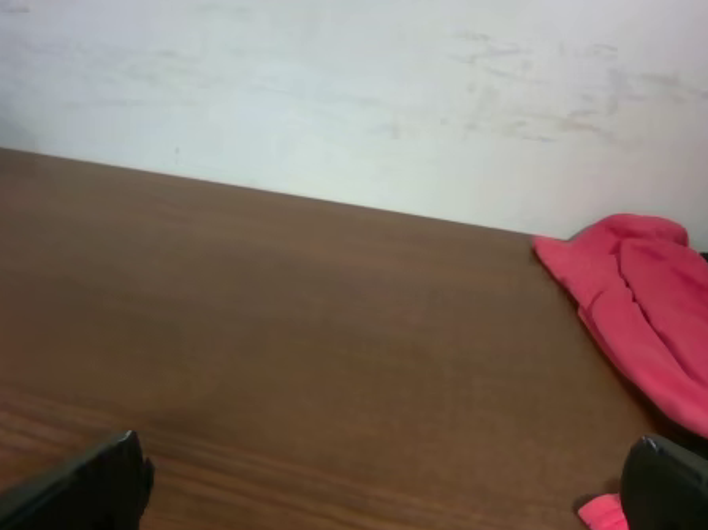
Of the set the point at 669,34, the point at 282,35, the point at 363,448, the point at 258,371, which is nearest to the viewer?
the point at 363,448

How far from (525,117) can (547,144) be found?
1.55 inches

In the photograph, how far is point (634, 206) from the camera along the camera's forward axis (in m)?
0.562

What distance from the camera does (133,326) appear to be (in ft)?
1.296

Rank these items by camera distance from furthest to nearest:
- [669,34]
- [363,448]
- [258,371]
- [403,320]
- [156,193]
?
[156,193] > [669,34] > [403,320] > [258,371] > [363,448]

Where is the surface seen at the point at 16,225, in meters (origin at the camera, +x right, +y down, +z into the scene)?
(-0.328, -0.038, 0.519)

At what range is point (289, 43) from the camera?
56.2cm

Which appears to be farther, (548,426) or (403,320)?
(403,320)

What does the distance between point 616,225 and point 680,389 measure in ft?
0.825

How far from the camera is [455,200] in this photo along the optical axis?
1.982 feet

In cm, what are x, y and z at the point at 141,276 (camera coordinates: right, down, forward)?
(-18.4, 1.0, 45.8)

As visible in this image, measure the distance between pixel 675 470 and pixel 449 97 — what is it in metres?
0.525

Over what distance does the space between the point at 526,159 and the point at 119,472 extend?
55.3 centimetres

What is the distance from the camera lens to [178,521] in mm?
260

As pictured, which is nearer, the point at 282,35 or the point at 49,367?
the point at 49,367

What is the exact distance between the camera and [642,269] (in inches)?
19.29

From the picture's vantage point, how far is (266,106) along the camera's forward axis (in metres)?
0.601

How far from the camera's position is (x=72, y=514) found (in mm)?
75

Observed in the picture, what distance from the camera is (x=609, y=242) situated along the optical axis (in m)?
0.542

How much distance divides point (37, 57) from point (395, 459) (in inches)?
24.91

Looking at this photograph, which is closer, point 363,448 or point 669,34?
point 363,448

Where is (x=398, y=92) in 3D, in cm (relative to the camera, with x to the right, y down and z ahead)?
(5.0, -18.8, 56.1)

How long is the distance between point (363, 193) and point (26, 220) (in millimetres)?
355
